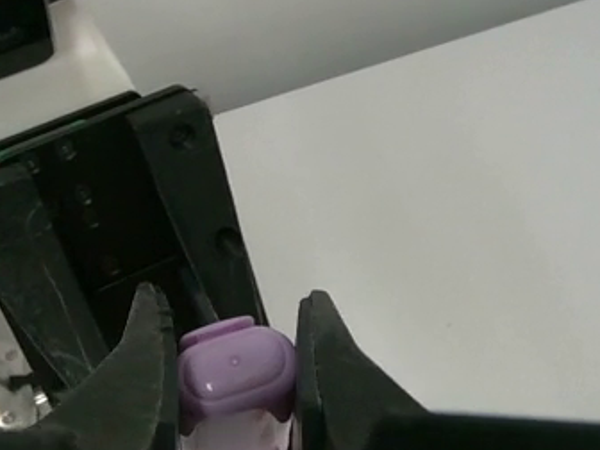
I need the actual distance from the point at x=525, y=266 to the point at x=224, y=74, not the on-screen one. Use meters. 0.429
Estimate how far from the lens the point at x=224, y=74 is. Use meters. 0.833
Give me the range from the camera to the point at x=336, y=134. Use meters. 0.705
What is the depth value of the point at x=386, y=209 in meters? 0.638
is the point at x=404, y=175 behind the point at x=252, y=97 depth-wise nope
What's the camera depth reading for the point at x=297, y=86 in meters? 0.874
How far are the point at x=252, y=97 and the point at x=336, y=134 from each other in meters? 0.204
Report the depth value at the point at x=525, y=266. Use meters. 0.579
